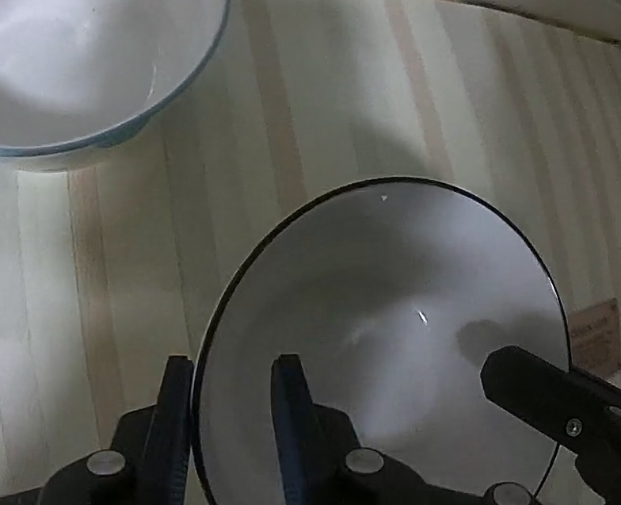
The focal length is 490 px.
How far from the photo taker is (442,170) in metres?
0.26

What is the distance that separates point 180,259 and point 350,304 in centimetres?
7.9

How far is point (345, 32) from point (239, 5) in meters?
0.06

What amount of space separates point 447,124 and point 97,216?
0.20 m

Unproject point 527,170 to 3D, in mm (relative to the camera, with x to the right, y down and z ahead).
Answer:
(139, -50, 283)

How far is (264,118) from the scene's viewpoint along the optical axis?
0.23 metres

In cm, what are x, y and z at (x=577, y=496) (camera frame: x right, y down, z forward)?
(18.4, 15.9, 25.8)

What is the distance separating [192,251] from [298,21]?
0.465 feet

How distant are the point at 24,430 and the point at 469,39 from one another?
0.33 m

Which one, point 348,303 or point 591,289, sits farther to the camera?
point 591,289

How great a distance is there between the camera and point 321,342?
0.16 m

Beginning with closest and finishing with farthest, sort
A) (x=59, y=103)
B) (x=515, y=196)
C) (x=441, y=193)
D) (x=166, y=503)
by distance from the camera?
1. (x=166, y=503)
2. (x=441, y=193)
3. (x=59, y=103)
4. (x=515, y=196)

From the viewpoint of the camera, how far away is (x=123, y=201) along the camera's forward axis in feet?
0.64

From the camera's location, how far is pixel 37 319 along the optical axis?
173 millimetres

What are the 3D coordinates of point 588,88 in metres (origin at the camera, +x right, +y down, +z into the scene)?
(0.233, -0.128, 0.333)

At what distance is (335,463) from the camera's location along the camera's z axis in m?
0.08

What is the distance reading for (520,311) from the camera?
0.492 ft

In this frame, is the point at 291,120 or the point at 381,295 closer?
the point at 381,295

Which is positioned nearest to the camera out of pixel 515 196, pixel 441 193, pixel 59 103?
pixel 441 193

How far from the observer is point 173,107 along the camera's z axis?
211 millimetres

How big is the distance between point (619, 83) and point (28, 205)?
46.0 cm

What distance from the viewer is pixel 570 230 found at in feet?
0.95

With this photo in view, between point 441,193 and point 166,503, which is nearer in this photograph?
point 166,503
